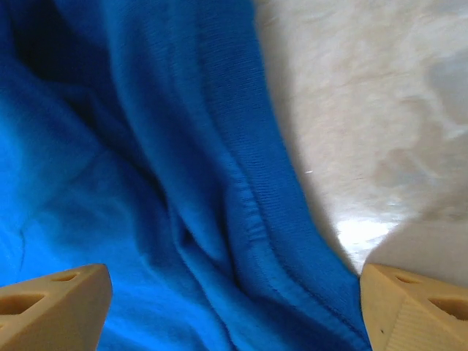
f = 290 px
For the fingertips to be even with the royal-blue inside-out t-shirt near (147,183), the arm must advance 3 cm.
The stitched hem near (252,220) lies roughly 2 cm from the fingertips.
In the wrist camera view, aligning the jaws with the royal-blue inside-out t-shirt near (147,183) takes a move of 3 cm to the left and 2 cm up.
